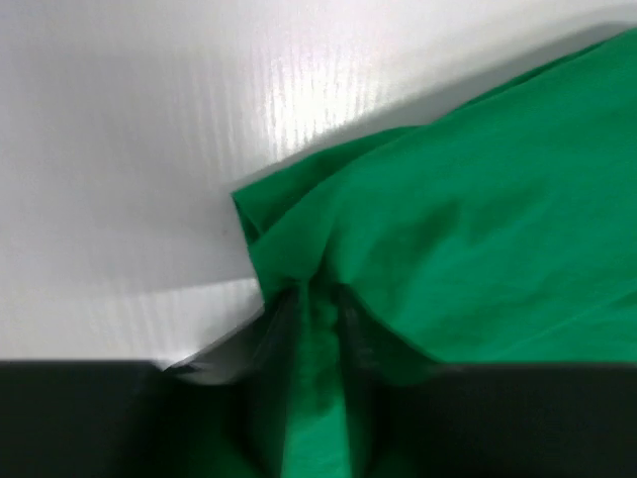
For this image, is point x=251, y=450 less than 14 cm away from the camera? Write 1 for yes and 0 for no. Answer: 1
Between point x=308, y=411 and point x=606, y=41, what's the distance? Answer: 17.6 cm
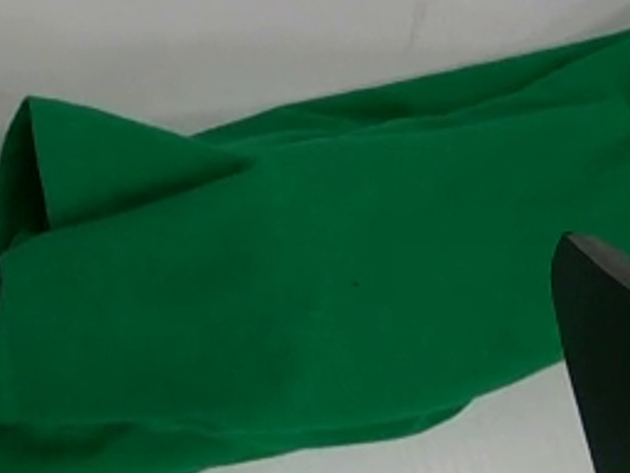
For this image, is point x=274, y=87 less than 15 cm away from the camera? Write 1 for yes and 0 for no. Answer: 0
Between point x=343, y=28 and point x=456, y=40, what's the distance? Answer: 4.9 cm
